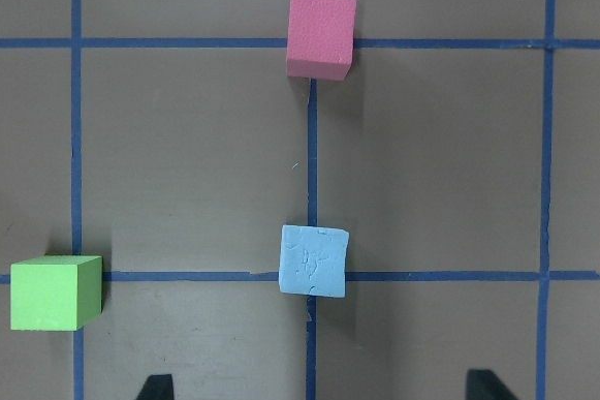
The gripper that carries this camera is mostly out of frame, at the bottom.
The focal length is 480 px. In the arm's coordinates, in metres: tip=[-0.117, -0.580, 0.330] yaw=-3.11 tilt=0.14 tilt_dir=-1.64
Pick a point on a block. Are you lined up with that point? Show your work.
Block: pixel (321, 20)
Where the gripper would land: (291, 282)
Offset right in the image ≈ 0.030 m
Offset up in the image ≈ 0.233 m
Image right, in the arm's axes = (cos(yaw), sin(yaw)) = (cos(-3.11), sin(-3.11)) = (-1.000, -0.032)
Image up, in the arm's axes = (-sin(yaw), cos(yaw)) = (0.032, -1.000)
Move = offset right * image right + offset up * image up = 0.030 * (-1.000, -0.032) + 0.233 * (0.032, -1.000) = (-0.023, -0.234) m
New position = tip + move = (-0.117, -0.580) + (-0.023, -0.234) = (-0.140, -0.814) m
Distance to move = sqrt((-0.023)^2 + (-0.234)^2) = 0.235 m
Lined up (within 0.02 m)? 0.235 >= 0.02, so no
